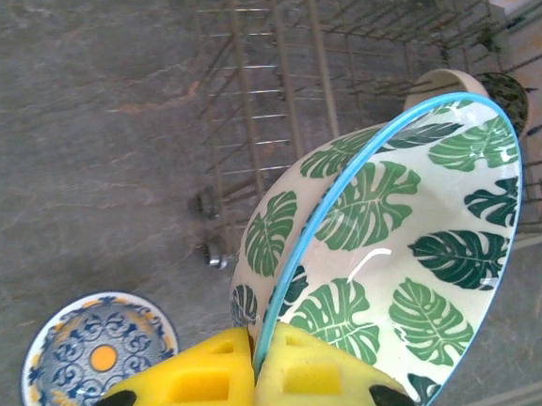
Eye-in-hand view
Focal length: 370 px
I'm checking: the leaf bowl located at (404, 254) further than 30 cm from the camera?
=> No
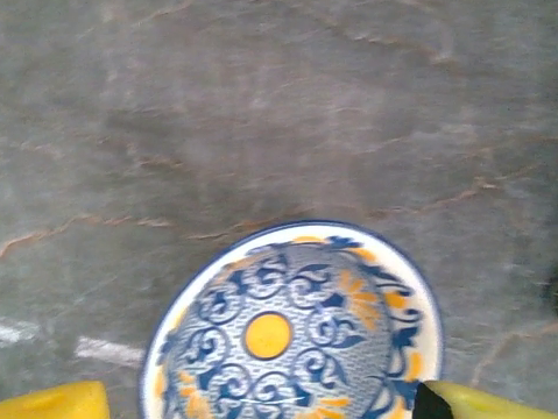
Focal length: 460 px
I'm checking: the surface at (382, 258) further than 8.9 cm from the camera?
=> Yes
